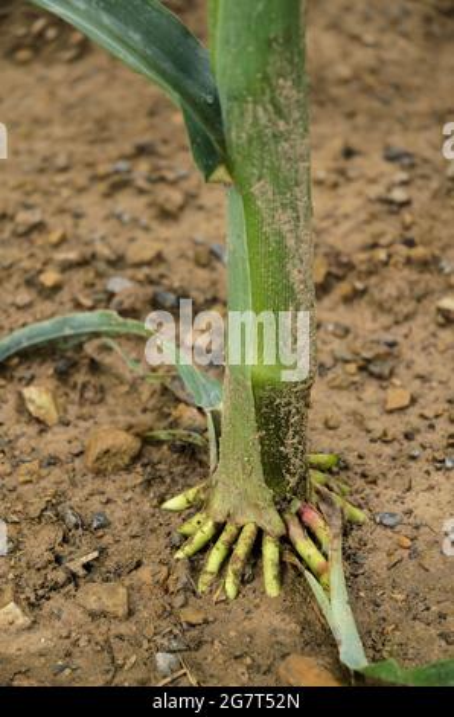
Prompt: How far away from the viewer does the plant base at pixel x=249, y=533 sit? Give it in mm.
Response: 456

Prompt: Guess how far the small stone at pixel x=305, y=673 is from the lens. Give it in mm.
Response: 424

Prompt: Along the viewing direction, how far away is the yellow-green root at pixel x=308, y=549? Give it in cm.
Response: 44.8

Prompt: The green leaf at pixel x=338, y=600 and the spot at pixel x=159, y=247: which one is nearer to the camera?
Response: green leaf at pixel x=338, y=600

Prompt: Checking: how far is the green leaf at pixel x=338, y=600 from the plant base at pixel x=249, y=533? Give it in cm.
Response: 4.1

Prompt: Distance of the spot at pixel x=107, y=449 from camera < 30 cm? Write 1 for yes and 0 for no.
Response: 0

